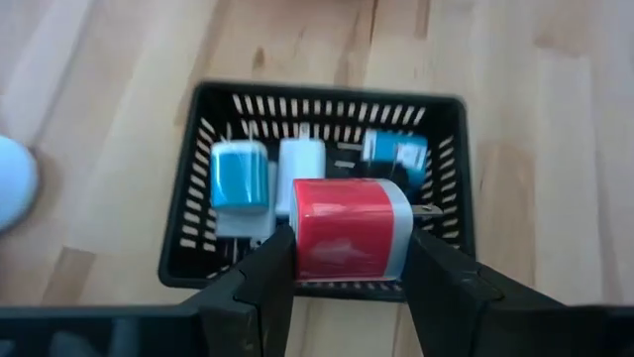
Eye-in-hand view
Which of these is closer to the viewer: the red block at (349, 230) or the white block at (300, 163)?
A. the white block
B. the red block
B.
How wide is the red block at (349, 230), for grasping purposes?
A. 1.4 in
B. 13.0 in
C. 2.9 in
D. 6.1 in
A.
